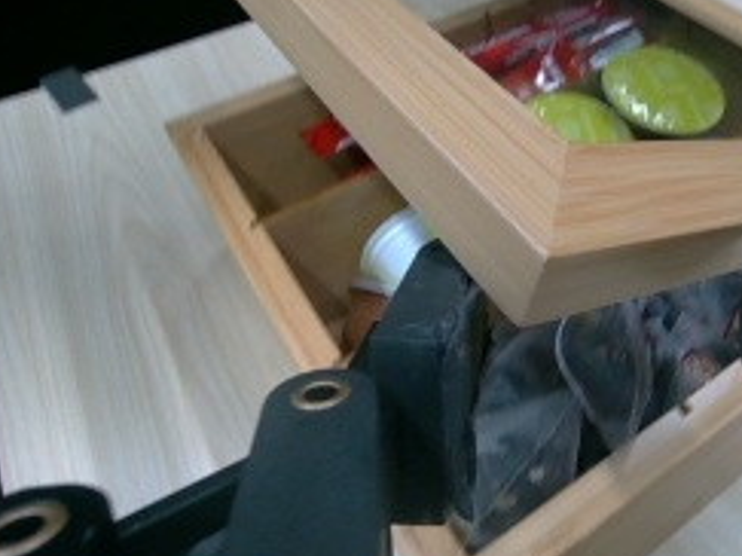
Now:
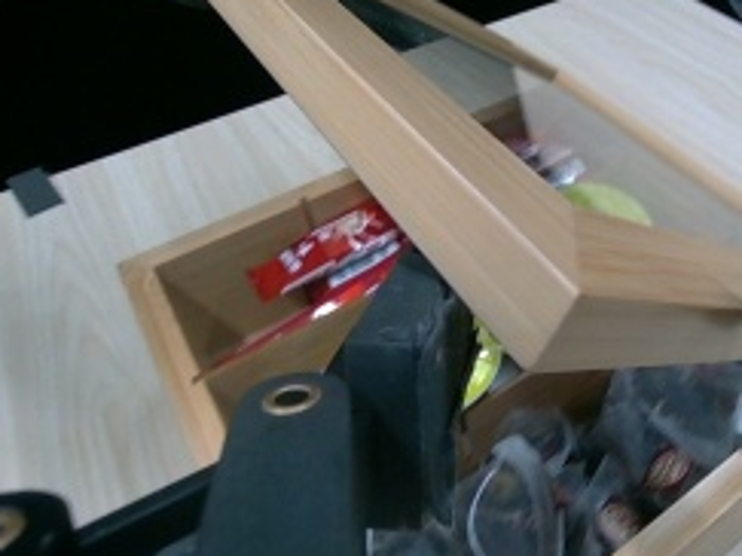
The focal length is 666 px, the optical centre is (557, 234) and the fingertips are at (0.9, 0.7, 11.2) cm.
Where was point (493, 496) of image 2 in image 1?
[576, 329]
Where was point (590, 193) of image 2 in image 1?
[649, 62]
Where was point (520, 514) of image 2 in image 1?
[606, 349]
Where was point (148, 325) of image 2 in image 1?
[200, 178]
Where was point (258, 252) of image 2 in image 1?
[308, 115]
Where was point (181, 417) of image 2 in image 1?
[241, 259]
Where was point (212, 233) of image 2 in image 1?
[264, 95]
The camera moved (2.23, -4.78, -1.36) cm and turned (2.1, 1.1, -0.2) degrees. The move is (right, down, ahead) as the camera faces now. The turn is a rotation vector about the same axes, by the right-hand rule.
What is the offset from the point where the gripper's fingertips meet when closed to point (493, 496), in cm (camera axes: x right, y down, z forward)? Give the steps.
Same point in image 1: (576, 329)
Lens distortion: small
Without the rotation = (576, 329) rotated by (-2.1, -1.1, 0.2) degrees = (563, 354)
Parallax in y = 354 − 496 = -142 px
Pixels from centre = 354 − 234 = 120 px
Depth = (focal length × move down − pixels from centre × move ahead) / parallax = (666 × (-4.78) − 120 × (-1.36)) / (-142) = (-3183.48 − (-163.2)) / (-142) = -3020.28 / (-142) = 21.3 cm
Right of the camera = (x − centre x) × depth / focal length = (493 − 557) × 21.3 / 666 = -2.0 cm
Down from the camera = (y − centre y) × depth / focal length = (496 − 234) × 21.3 / 666 = 8.4 cm
Offset = (right, down, depth) − fingertips = (-2.0, 8.4, 21.3) − (0.9, 0.7, 11.2) = (-2.9, 7.7, 10.1) cm
Would closing now pinch that exact spot? no
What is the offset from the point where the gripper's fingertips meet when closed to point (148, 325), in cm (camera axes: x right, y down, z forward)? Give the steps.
Same point in image 1: (200, 178)
Lens distortion: small
Without the rotation = (200, 178) rotated by (-2.1, -1.1, 0.2) degrees = (184, 201)
Parallax in y = 201 − 325 = -124 px
Pixels from centre = 201 − 234 = -33 px
Depth = (focal length × move down − pixels from centre × move ahead) / parallax = (666 × (-4.78) − (-33) × (-1.36)) / (-124) = (-3183.48 − 44.88) / (-124) = -3228.36 / (-124) = 26.0 cm
Right of the camera = (x − centre x) × depth / focal length = (148 − 557) × 26.0 / 666 = -16.0 cm
Down from the camera = (y − centre y) × depth / focal length = (325 − 234) × 26.0 / 666 = 3.6 cm
Offset = (right, down, depth) − fingertips = (-16.0, 3.6, 26.0) − (0.9, 0.7, 11.2) = (-16.9, 2.9, 14.8) cm
Would closing now pinch that exact spot? no
